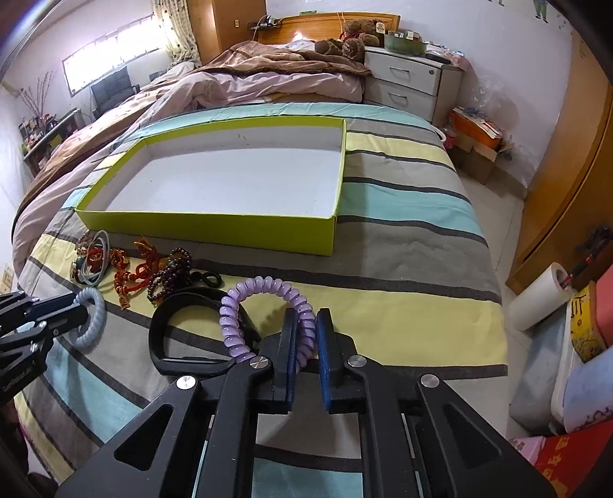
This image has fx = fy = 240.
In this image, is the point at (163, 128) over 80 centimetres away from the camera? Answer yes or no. no
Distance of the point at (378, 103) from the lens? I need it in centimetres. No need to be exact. about 97 centimetres
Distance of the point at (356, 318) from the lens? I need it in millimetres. about 126 millimetres
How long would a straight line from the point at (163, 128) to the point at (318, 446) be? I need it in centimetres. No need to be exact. about 50 centimetres
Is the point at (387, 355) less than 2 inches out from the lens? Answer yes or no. no
